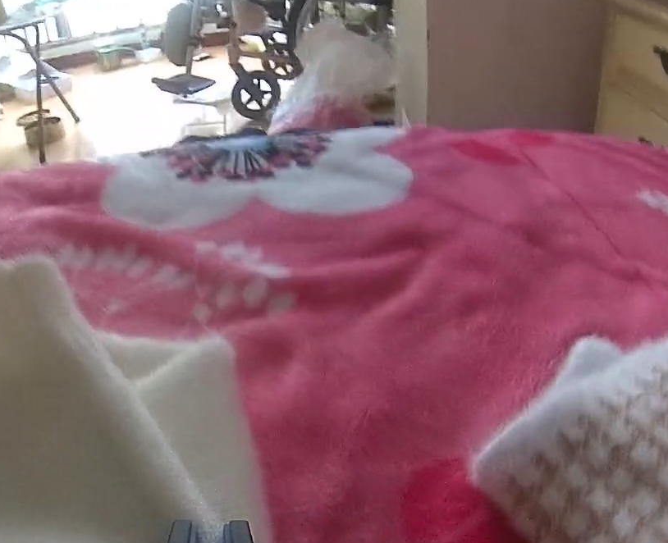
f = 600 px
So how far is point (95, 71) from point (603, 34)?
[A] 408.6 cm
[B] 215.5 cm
B
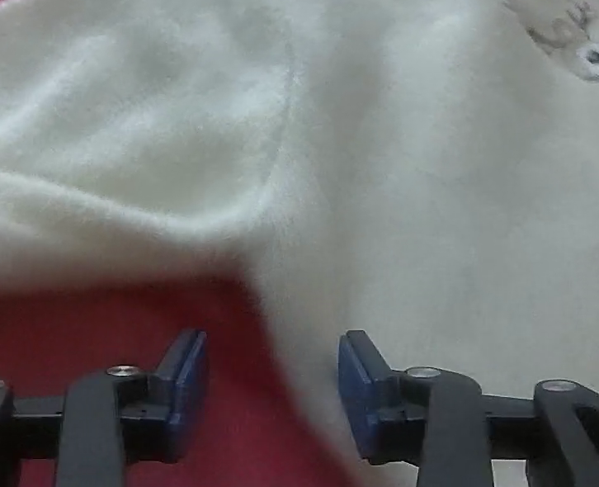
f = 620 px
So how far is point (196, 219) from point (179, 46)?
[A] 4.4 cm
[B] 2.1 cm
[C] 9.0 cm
C
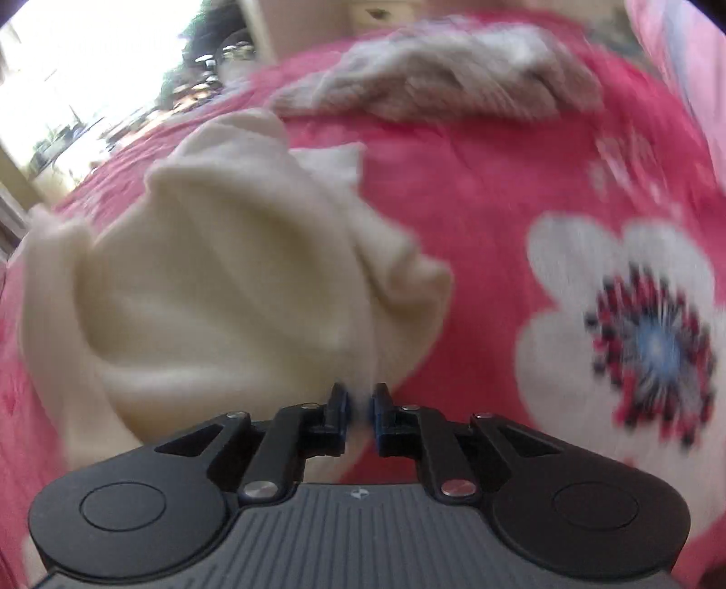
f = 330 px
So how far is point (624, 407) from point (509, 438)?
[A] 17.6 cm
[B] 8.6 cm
A
